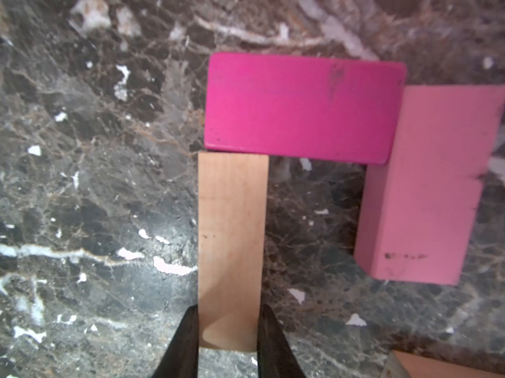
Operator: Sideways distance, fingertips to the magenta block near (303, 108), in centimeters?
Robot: 2.4 cm to the right
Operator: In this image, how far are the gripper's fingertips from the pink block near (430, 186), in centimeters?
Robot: 8.8 cm
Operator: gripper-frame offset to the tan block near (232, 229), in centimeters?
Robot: 0.2 cm to the right, 4.3 cm up and 0.1 cm forward
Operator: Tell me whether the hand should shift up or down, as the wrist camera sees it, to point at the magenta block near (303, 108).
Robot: up
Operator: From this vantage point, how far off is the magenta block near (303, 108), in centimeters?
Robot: 6.8 cm
